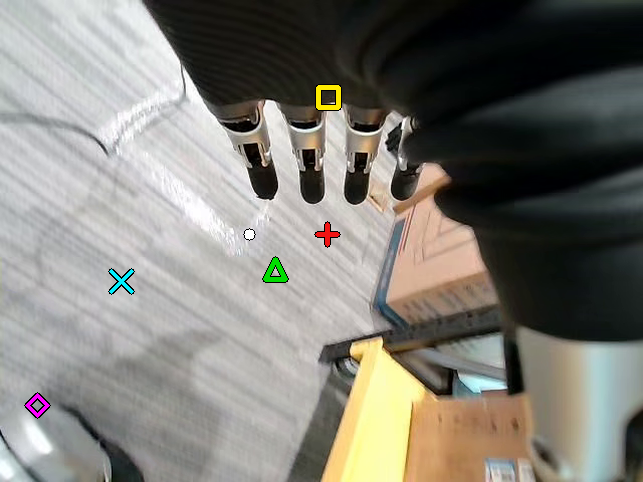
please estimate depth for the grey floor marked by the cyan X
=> 55.0 cm
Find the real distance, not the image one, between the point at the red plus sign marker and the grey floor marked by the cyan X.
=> 54.4 cm
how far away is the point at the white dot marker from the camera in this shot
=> 76.3 cm
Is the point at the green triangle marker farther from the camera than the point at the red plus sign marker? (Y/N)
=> N
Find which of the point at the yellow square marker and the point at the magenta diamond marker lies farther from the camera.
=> The point at the magenta diamond marker
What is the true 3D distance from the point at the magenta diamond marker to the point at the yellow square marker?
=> 59.7 cm
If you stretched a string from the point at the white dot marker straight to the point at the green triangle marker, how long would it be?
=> 10.8 cm
